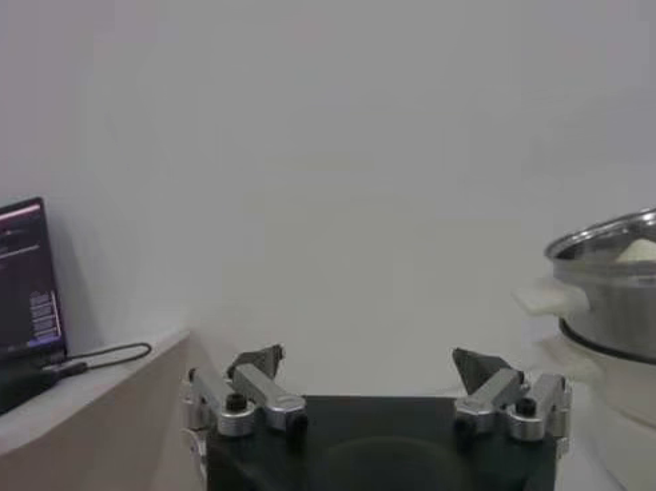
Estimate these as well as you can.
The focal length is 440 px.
- Give the depth of the point at (x=468, y=270) relative to the camera. Answer in a sentence.
- Its depth is about 661 mm.
- Find the distance between the point at (x=648, y=192) and the camera. Answer in a sentence.
- The depth is 616 mm.
- The point at (x=620, y=211) — depth? Answer in a sentence.
- The point at (x=620, y=211) sits about 625 mm away.
- In this picture, how far from the camera is the point at (x=78, y=94)? Tell me briefly.
- Depth: 719 mm.
- How far into the scene is the point at (x=279, y=179), counting from the camera? Answer in a sentence.
- I'd estimate 689 mm.
